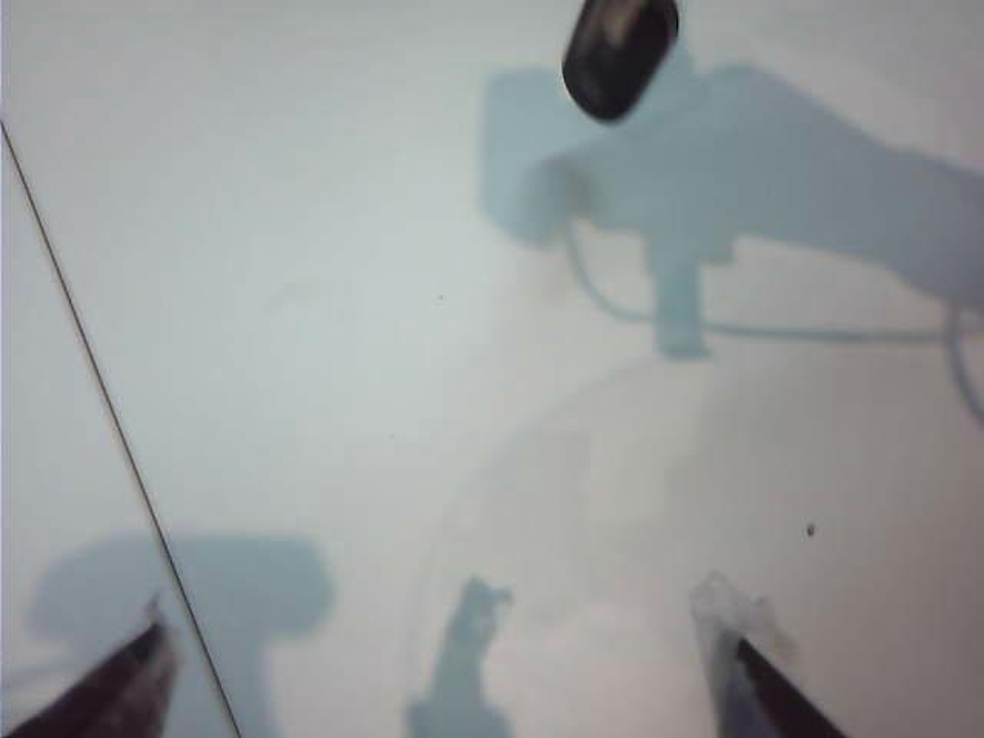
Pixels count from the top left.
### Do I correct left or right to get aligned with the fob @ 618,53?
right

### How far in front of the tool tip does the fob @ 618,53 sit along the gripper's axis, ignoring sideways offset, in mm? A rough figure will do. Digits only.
175

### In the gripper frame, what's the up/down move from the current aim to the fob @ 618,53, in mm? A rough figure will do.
up by 60

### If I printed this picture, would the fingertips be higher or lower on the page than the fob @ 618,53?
lower

